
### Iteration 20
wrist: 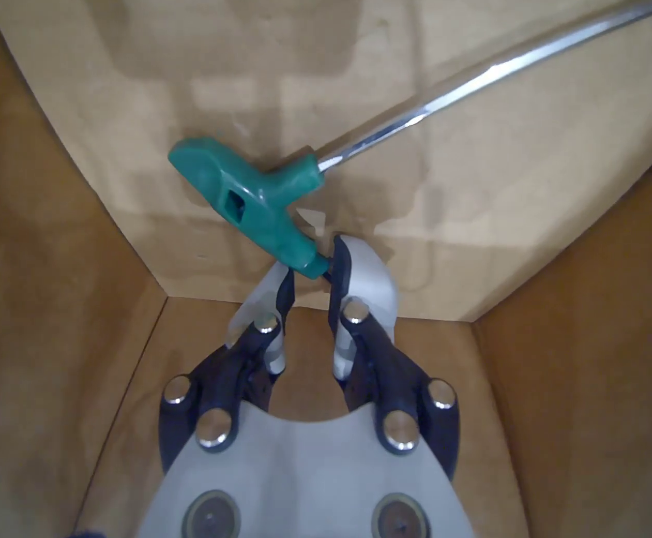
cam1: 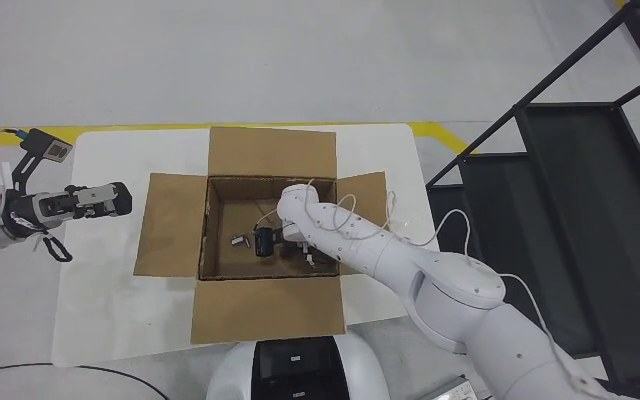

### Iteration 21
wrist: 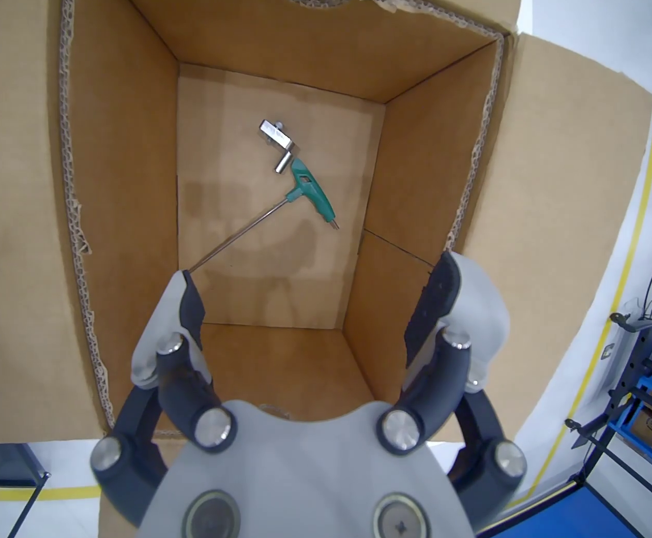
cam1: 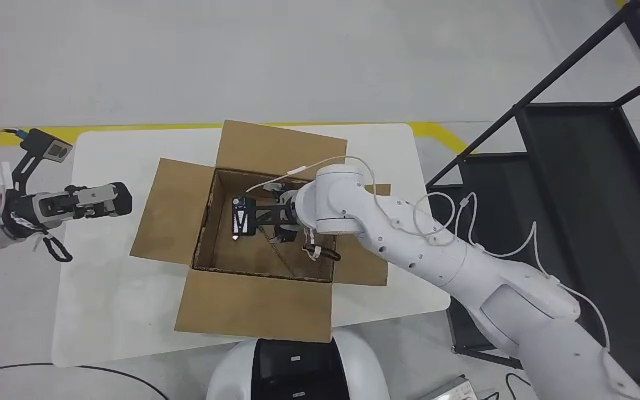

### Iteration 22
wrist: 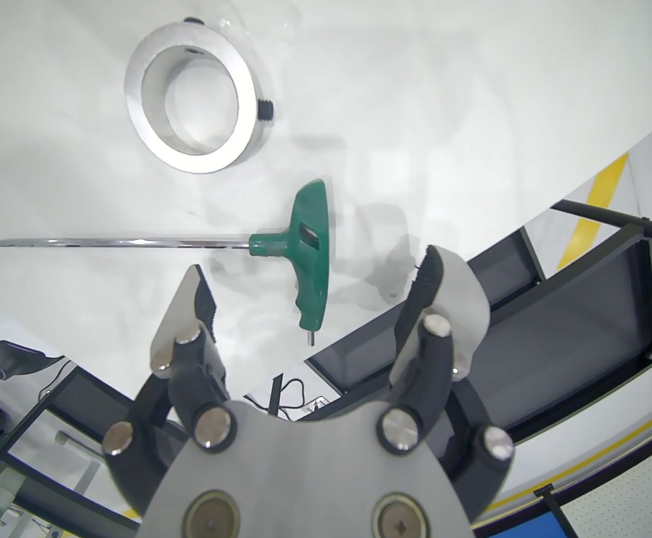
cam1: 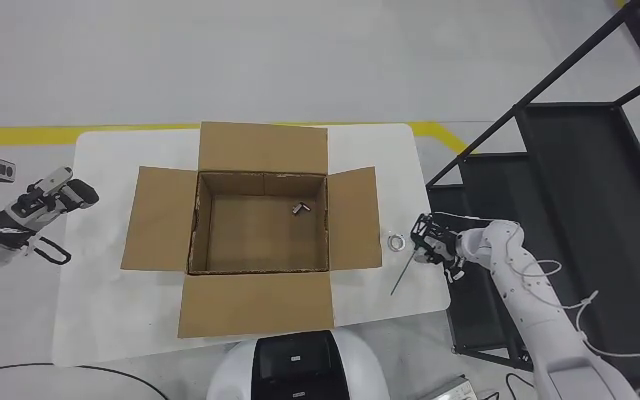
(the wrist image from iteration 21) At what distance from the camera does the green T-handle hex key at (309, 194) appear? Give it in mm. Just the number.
269
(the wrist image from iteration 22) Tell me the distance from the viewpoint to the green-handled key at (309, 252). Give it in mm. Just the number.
110
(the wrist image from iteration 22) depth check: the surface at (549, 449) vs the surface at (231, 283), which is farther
surface at (549, 449)
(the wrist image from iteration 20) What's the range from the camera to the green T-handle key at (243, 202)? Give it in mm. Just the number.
93
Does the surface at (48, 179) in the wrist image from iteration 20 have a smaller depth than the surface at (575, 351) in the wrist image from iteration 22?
yep
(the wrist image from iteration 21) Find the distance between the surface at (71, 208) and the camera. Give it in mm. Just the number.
113
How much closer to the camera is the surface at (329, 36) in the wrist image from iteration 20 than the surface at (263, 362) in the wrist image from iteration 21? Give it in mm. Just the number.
209
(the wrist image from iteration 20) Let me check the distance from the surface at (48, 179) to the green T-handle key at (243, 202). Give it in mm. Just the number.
82
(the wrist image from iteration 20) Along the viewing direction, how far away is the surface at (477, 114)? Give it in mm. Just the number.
80
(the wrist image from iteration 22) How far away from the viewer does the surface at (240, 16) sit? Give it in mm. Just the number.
81
